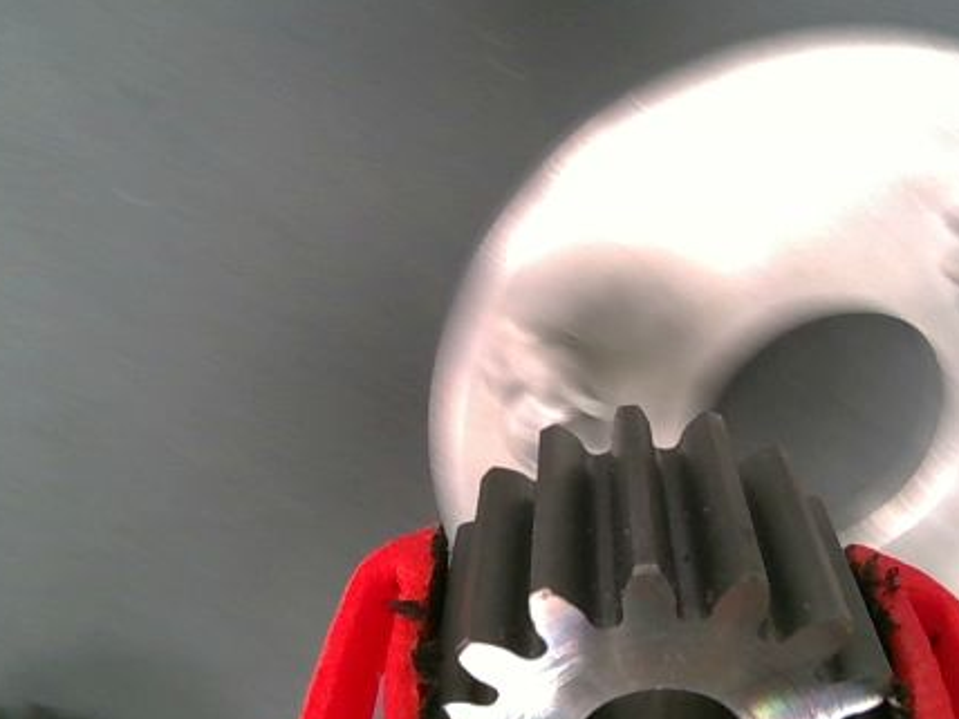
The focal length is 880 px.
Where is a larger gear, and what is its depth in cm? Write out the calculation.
Pixel: (664, 652)
Edge pixels: (445, 657), (875, 636)
Size in pixels = sqrt((875 - 445)**2 + (657 - 636)**2) = 431 px
Real size ~ 3.8 cm
Distance from the camera = focal length * real size / size in pixels = 880 * 3.8 / 431 = 7.8 cm
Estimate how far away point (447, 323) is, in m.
0.146
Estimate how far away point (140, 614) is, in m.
0.160
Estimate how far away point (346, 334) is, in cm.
14.5
